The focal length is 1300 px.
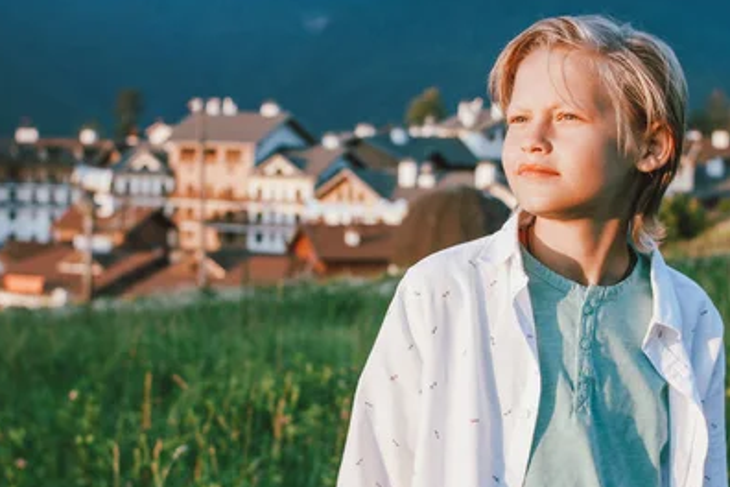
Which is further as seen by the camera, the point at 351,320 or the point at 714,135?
the point at 714,135

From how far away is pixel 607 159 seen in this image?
207 centimetres

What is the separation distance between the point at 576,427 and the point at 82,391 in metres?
4.48

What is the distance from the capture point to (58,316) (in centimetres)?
1134

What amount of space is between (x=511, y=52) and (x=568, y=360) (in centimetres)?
51

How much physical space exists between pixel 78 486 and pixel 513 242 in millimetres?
2957

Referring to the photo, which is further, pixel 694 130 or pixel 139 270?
pixel 694 130

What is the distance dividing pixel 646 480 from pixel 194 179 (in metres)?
64.0

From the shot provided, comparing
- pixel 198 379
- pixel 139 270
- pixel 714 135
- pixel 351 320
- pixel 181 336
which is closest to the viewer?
pixel 198 379

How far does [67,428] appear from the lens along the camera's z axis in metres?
5.37

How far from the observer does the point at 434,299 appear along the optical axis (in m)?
2.02

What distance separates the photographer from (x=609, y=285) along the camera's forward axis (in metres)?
2.15

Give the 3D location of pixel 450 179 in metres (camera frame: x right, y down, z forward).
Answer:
(3.11, -2.31, 47.28)

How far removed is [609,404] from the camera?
2.03m

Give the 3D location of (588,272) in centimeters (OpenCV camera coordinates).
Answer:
(37, 5, 214)

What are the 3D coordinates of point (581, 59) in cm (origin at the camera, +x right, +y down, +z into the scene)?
(34, -29, 205)

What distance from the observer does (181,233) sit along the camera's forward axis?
66.2 meters

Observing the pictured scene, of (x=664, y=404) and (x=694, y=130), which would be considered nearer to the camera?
(x=664, y=404)

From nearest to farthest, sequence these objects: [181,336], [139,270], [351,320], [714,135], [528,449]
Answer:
[528,449] < [181,336] < [351,320] < [139,270] < [714,135]

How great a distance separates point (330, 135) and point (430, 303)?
65471 mm

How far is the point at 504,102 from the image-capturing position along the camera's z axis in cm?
219

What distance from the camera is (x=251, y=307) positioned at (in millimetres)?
10936

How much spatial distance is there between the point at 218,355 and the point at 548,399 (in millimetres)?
4982
